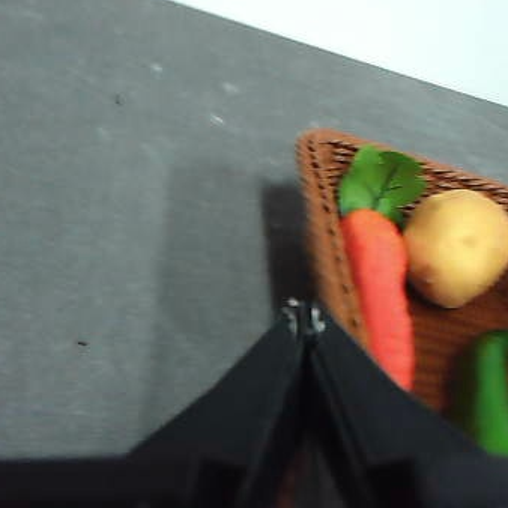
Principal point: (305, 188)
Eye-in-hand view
(1) How is the green pepper positioned relative to the gripper's fingertips? Answer with x, y, z in metres, where the camera axes are x right, y down, z forward.
Solution: [0.084, 0.065, 0.176]
(2) what's the x/y/z offset of the tan potato from the fingertips in metres? camera axes: x right, y down, z forward
Solution: [0.084, 0.005, 0.240]
